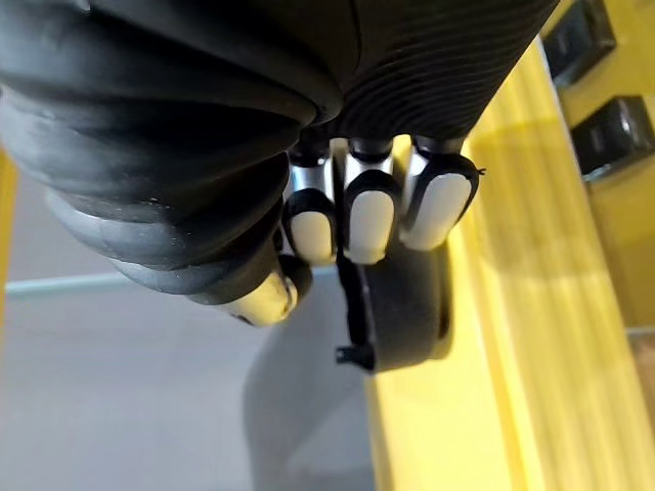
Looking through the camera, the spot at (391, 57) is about 6.2 cm away.
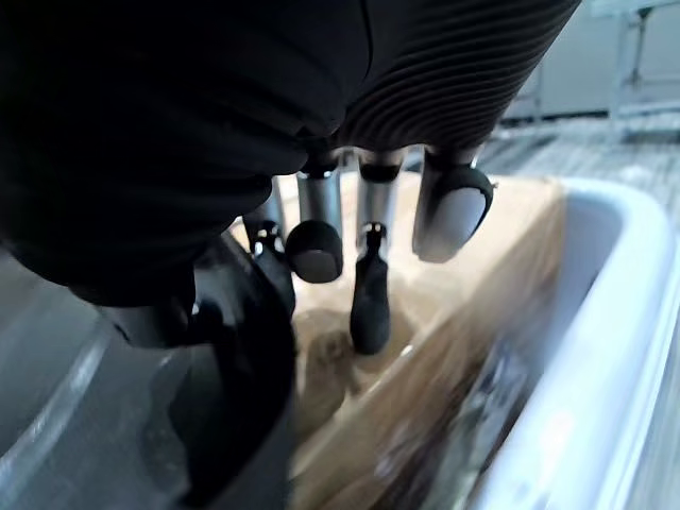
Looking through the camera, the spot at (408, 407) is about 13.0 cm away.
